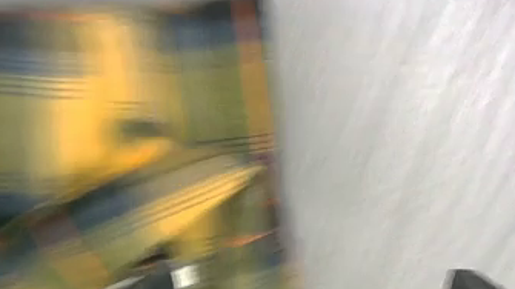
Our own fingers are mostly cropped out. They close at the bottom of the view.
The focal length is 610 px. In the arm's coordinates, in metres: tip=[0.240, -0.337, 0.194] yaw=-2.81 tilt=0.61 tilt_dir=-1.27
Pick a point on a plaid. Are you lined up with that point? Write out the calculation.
Plaid: at (26, 152)
Spot straight below the gripper: (312, 149)
Gap right in the picture ≈ -0.125 m
Gap up in the picture ≈ 0.007 m
Picture right, in the arm's axes = (cos(yaw), sin(yaw)) = (cos(-2.81), sin(-2.81)) = (-0.946, -0.326)
Picture up, in the arm's axes = (-sin(yaw), cos(yaw)) = (0.326, -0.946)
Move = gap right × picture right + gap up × picture up = -0.125 × (-0.946, -0.326) + 0.007 × (0.326, -0.946) = (0.121, 0.034) m
Target = tip + move = (0.240, -0.337) + (0.121, 0.034) = (0.361, -0.303) m
Length of the move = √(0.121² + 0.034²) = 0.126 m
Lined up (within 0.02 m)? 0.126 ≥ 0.02, so no
